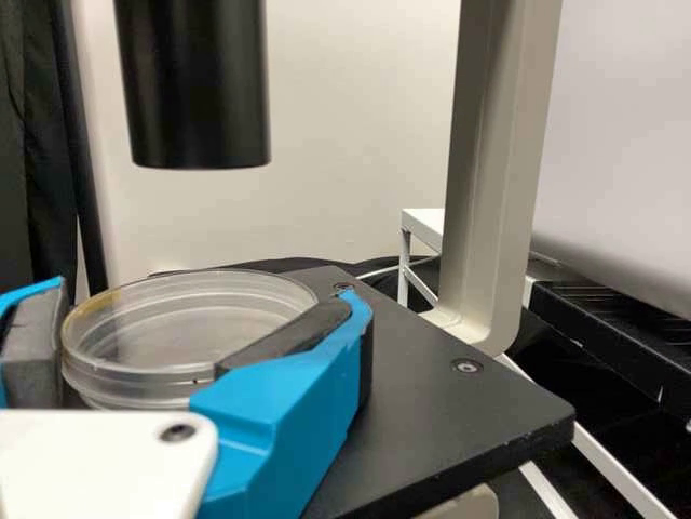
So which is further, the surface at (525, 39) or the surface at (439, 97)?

The surface at (439, 97) is farther.

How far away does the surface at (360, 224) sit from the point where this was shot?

Depth: 106 cm.

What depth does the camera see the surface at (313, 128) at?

Estimated at 98 cm.

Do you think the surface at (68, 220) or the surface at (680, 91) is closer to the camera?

It looks like the surface at (680, 91) is nearer.

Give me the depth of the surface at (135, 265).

I'd estimate 100 cm.

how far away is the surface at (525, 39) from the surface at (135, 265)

94 cm

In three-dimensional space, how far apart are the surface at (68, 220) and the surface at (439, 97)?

Roughly 78 cm in a straight line.

